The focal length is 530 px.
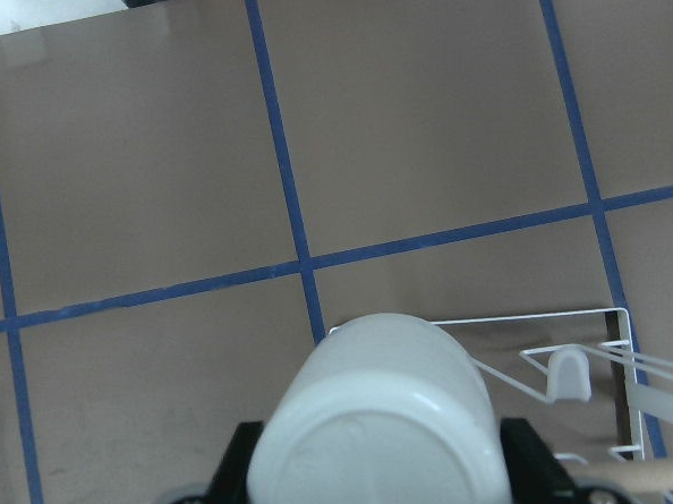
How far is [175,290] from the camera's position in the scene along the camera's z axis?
1.365ft

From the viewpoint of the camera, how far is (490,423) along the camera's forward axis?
0.134 meters

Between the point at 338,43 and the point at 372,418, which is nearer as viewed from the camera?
the point at 372,418

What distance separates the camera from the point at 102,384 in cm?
41.1

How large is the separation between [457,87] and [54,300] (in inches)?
14.28

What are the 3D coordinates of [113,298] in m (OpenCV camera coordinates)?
(-0.175, 0.037, 0.417)

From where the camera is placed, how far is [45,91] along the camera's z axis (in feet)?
1.420

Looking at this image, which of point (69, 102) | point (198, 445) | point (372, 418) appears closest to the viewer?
point (372, 418)

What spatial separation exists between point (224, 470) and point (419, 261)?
1.004 ft

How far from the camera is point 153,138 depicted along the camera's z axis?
1.402 ft

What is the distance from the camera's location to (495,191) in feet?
1.366

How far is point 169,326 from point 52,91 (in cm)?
21.7

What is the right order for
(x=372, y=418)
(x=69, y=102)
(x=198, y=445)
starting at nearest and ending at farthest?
1. (x=372, y=418)
2. (x=198, y=445)
3. (x=69, y=102)

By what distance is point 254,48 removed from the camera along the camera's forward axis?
0.432 meters

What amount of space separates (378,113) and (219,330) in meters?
0.214

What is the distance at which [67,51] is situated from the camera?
1.428 feet

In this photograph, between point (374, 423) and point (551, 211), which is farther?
point (551, 211)

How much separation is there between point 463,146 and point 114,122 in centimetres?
28.2

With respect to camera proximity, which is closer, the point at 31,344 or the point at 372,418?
the point at 372,418

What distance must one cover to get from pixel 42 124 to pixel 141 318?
18.0cm

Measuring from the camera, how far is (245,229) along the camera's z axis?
0.419 meters

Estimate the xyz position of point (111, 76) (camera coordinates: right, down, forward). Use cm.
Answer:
(-18.4, -14.4, 43.2)

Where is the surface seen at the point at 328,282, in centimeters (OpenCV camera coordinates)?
(-0.7, 2.4, 41.4)
